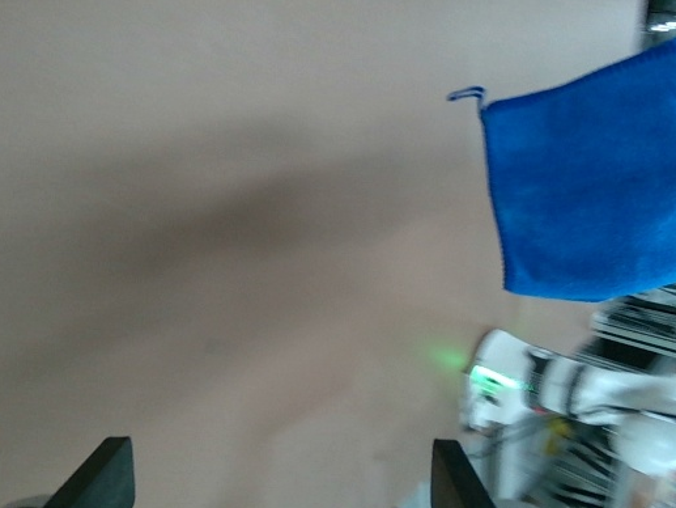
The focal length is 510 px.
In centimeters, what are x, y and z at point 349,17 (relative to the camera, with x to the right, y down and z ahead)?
(1.3, -28.3, 62.0)

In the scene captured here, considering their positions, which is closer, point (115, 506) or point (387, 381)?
point (115, 506)

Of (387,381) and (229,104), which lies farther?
(387,381)

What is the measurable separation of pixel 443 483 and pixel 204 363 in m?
0.469

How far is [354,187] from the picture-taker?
67.8 cm

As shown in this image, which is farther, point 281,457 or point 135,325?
point 281,457

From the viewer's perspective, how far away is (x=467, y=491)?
0.119m

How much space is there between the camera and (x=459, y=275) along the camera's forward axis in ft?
2.979

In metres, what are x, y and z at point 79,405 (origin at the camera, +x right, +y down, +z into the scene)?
(-0.252, 0.147, 0.473)

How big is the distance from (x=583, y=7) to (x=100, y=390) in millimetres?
1151

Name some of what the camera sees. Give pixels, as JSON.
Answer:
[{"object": "towel", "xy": [604, 174]}]

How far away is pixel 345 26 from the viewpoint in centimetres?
62.0

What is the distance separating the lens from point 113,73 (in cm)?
44.5

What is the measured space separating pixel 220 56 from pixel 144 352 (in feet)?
1.021

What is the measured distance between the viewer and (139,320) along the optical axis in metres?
0.500

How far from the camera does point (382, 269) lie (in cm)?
75.2

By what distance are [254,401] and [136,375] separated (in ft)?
0.539

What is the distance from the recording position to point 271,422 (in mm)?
647
